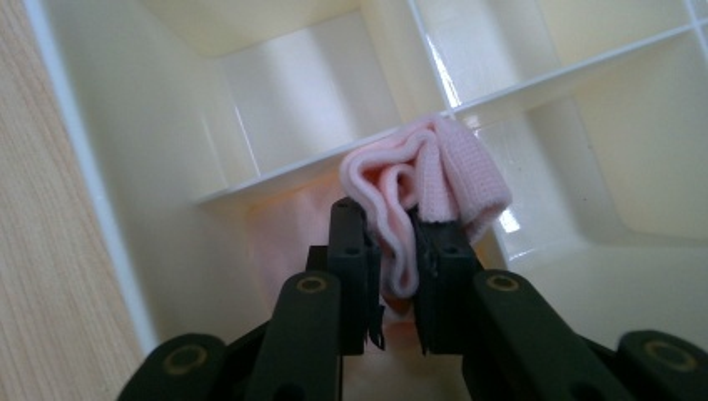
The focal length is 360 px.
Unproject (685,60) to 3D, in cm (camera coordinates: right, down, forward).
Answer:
(8.4, -3.5, 9.1)

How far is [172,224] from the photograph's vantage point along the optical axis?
0.237 ft

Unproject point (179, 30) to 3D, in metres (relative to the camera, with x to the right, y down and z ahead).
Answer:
(-0.054, -0.052, 0.111)

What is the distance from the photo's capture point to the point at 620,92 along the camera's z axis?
0.112 m

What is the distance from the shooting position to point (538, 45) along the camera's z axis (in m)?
0.135

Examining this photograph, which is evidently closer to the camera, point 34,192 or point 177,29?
point 177,29

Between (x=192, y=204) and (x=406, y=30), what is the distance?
0.247 feet

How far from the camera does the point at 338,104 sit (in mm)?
133

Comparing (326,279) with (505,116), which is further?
(505,116)

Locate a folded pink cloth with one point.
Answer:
(434, 176)

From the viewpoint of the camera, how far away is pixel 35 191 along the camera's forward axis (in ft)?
0.437

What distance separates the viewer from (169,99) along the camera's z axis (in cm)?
9.2

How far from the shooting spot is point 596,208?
13.1 centimetres

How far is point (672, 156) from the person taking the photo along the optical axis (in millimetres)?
104

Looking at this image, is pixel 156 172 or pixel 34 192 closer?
pixel 156 172

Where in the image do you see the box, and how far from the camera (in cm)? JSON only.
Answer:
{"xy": [151, 126], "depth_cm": 7.7}

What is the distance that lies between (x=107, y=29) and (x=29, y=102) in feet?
0.307

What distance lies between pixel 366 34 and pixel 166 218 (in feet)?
0.326

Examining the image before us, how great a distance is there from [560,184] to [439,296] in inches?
3.41
